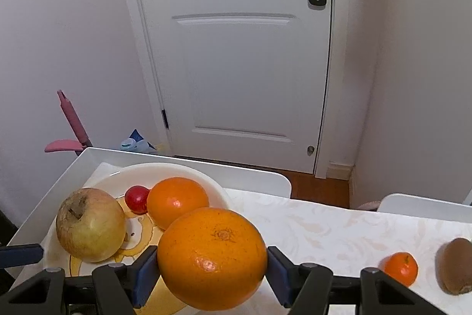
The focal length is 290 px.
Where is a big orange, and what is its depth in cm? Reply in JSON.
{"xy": [211, 253], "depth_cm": 11.6}
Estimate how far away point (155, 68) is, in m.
1.21
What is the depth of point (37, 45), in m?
0.66
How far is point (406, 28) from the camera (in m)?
0.54
